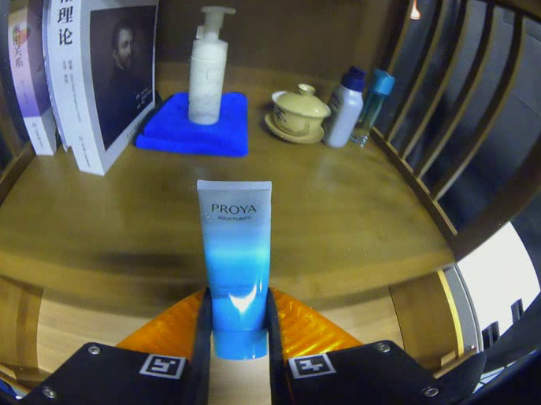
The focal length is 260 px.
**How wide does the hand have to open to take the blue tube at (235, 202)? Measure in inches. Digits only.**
1.3

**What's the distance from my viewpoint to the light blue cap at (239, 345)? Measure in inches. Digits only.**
4.5

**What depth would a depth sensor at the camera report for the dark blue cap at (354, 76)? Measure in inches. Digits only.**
11.1

